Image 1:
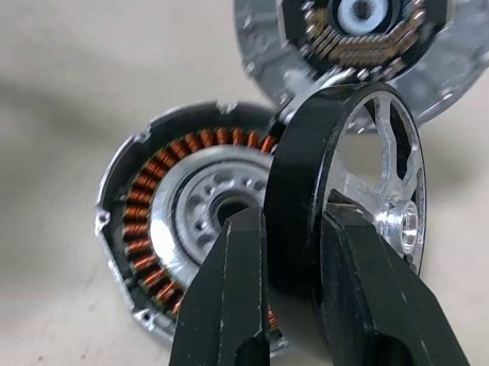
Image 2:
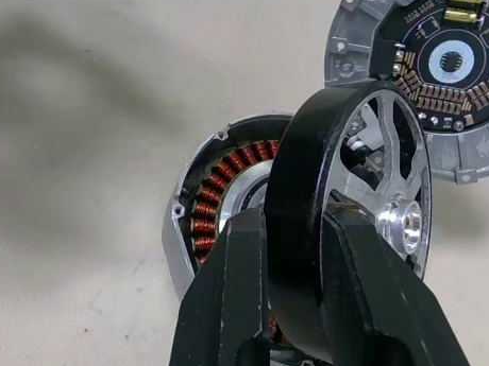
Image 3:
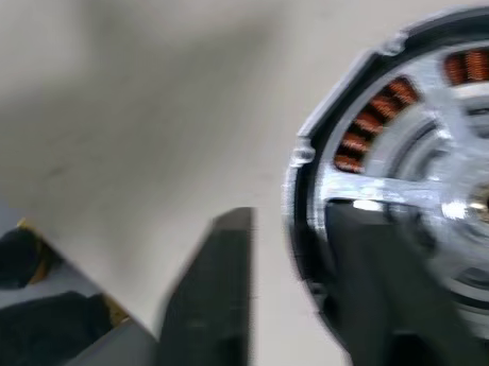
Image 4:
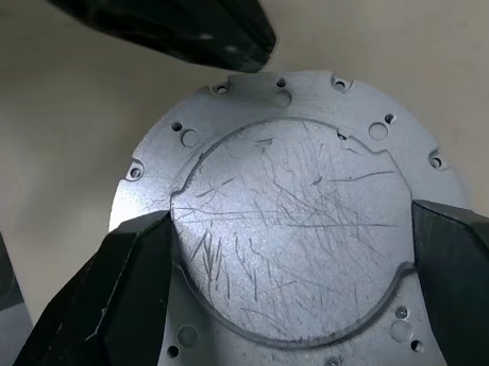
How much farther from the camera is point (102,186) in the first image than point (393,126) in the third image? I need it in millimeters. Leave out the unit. 54
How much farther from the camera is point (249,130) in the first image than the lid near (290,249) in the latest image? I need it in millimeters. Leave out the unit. 64
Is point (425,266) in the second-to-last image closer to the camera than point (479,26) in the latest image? yes
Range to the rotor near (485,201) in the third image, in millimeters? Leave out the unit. 86
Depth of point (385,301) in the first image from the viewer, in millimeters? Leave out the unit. 66
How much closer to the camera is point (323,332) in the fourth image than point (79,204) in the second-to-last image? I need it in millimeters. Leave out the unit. 69
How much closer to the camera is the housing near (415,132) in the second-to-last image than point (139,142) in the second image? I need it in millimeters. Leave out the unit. 78
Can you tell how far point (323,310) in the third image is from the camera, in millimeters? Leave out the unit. 93
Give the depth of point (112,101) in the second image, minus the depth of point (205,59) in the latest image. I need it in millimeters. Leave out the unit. 70
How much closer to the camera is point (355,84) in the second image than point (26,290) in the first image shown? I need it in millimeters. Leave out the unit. 26
